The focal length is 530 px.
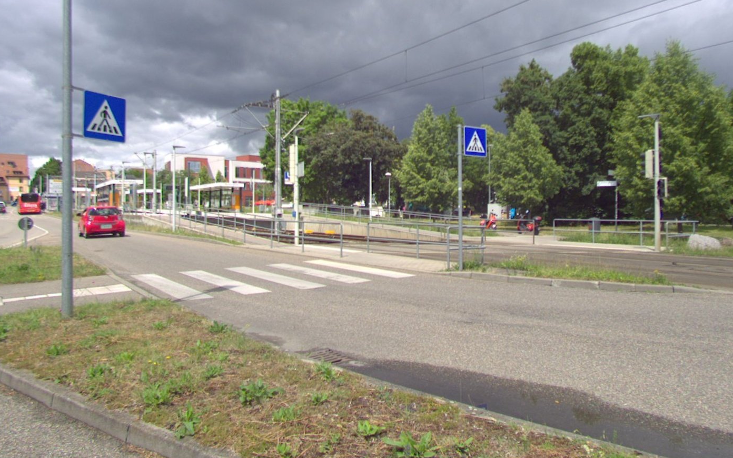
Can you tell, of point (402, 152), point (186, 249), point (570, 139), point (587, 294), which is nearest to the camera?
point (587, 294)

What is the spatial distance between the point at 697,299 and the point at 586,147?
33939 millimetres

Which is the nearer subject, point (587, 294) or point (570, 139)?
point (587, 294)

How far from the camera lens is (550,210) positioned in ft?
122

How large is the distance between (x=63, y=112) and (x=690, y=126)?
26.3m

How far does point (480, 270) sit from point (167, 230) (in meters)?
21.5

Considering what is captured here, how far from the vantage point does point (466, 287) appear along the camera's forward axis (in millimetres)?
9319

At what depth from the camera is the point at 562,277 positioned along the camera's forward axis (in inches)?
370

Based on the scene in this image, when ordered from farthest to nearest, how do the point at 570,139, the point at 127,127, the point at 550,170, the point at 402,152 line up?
the point at 402,152
the point at 570,139
the point at 550,170
the point at 127,127

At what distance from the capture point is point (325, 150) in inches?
1810

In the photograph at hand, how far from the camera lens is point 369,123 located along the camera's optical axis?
151ft

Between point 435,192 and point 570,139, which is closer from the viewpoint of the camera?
point 570,139

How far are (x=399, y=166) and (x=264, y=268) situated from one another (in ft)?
116

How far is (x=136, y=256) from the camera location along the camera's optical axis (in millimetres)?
16460

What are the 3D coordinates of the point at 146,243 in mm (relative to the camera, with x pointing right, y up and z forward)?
(-9443, -592, 22948)

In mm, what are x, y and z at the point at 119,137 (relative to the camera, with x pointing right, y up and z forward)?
(-3230, 1176, 6943)

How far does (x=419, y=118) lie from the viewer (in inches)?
1562

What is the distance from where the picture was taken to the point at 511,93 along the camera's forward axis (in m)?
41.3

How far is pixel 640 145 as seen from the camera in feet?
82.1

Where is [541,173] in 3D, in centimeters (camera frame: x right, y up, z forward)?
(1204, 373, 3563)

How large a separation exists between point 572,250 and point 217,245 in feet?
41.7

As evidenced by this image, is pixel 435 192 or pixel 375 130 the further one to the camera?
pixel 375 130

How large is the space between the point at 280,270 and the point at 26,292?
498cm
